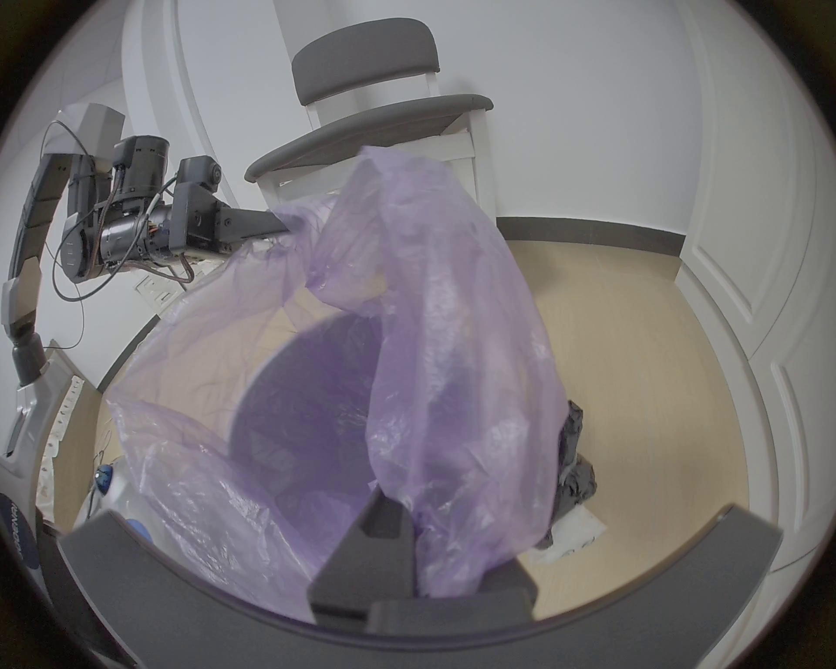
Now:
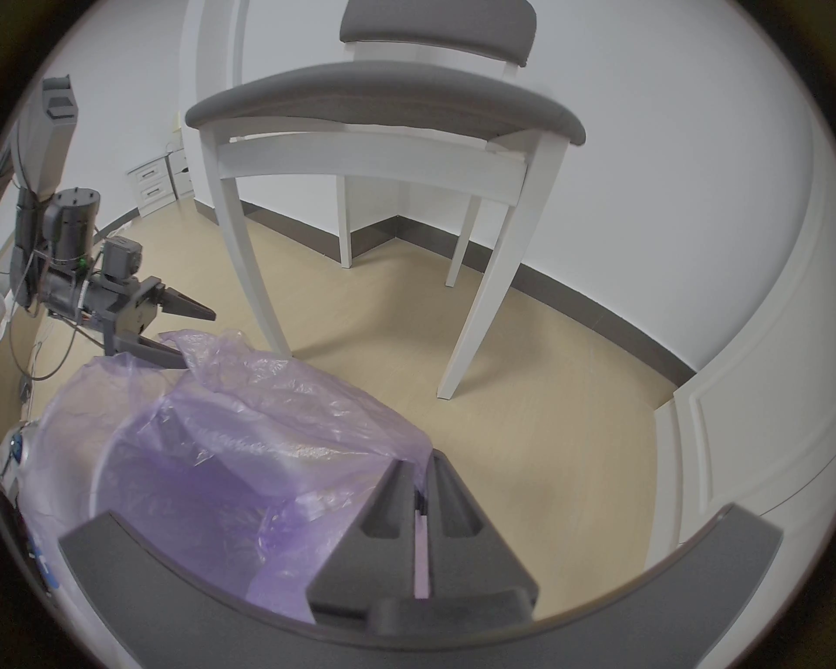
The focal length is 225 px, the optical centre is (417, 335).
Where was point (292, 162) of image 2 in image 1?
[337, 183]
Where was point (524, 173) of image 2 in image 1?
[470, 138]
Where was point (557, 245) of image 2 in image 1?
[527, 190]
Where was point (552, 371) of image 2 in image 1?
[570, 282]
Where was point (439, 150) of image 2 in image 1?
[421, 146]
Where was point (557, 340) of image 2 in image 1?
[564, 261]
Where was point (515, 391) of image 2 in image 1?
[547, 304]
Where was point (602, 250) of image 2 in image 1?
[563, 176]
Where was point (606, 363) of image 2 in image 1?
[614, 262]
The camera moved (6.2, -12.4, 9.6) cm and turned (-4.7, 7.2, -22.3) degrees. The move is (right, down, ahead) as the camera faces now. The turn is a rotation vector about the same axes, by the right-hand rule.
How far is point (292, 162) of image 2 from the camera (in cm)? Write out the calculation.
Match in image 1: (337, 183)
Lens distortion: too large to triangulate
Depth ≈ 16.0 cm
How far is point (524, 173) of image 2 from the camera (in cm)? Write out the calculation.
Match in image 1: (470, 138)
Lens distortion: too large to triangulate
Depth ≈ 15.2 cm
